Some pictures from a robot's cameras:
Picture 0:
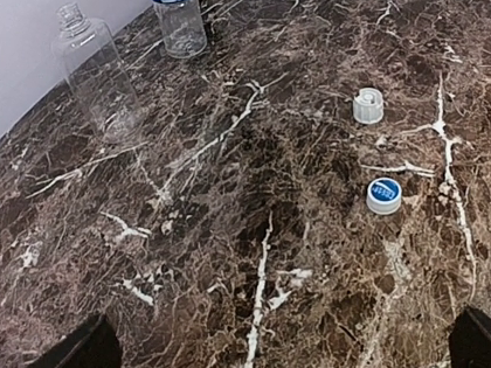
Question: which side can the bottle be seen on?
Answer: left

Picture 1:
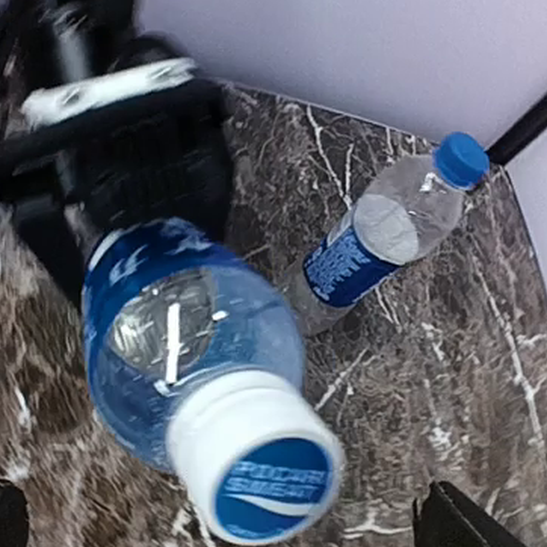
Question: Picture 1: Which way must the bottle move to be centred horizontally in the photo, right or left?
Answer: left

